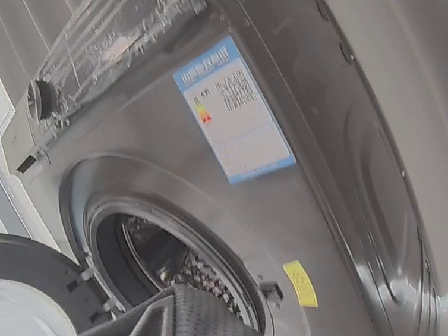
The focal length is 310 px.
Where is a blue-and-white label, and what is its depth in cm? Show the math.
Position in the image: (217, 86)
Endpoints: (202, 55), (263, 174)
Apparent size = √((263 - 202)² + (174 - 55)²) = 134 px
Real size ≈ 10.9 cm
Depth = focal length · real size / apparent size = 310 · 10.9 / 134 = 25.2 cm
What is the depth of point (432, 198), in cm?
51.4
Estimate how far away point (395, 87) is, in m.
0.505
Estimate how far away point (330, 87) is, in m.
0.326
